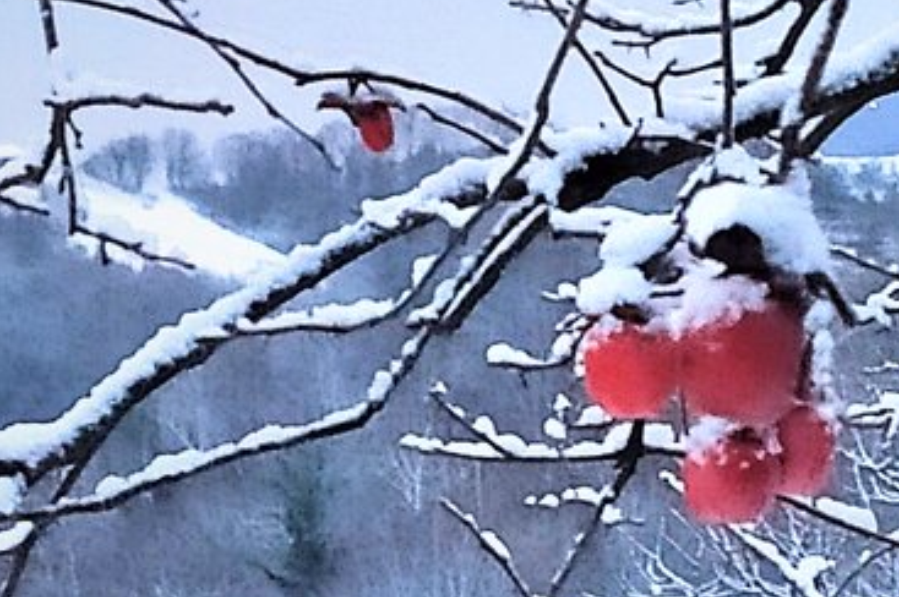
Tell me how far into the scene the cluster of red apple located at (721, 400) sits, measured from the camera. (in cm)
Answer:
147.3 centimeters.
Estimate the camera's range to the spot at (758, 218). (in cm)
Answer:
147.3 centimeters.
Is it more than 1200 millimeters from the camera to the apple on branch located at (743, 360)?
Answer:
Yes.
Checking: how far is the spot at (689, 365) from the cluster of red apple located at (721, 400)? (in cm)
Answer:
2.4 centimeters.
